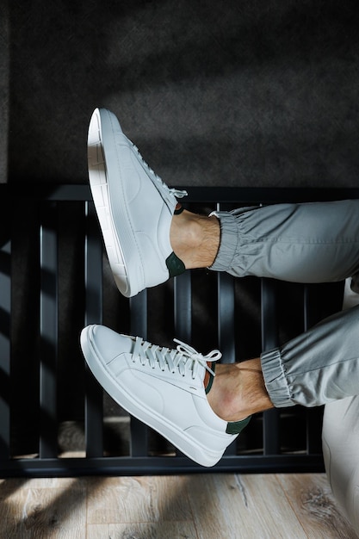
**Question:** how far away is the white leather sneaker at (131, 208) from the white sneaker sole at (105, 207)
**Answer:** 4 cm

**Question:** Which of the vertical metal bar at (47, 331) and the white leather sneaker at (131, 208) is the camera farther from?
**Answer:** The vertical metal bar

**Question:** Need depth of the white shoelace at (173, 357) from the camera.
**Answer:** 140 cm

